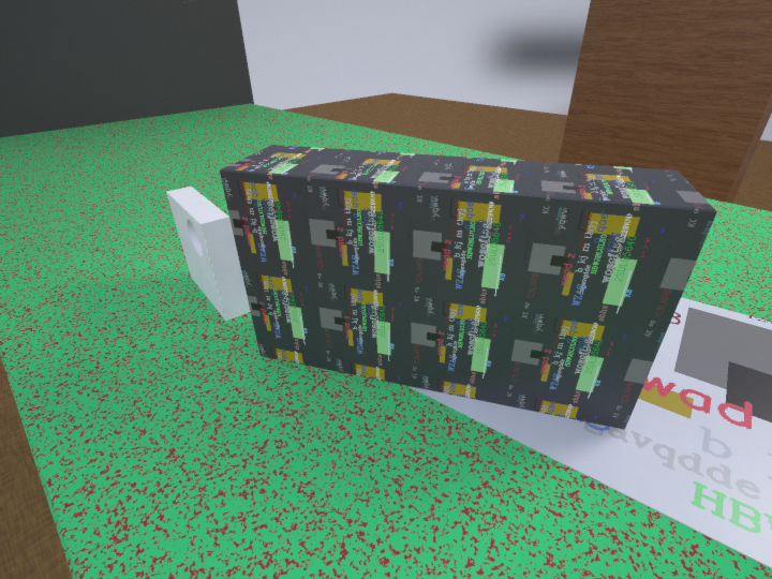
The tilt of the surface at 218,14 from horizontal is 90°.
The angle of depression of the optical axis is 32°.
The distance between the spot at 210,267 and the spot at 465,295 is 19.4 cm.
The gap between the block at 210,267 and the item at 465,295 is 3.8 cm.
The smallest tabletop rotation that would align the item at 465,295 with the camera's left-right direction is 16°.
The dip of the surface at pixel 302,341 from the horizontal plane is 90°.
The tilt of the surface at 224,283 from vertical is 0°.
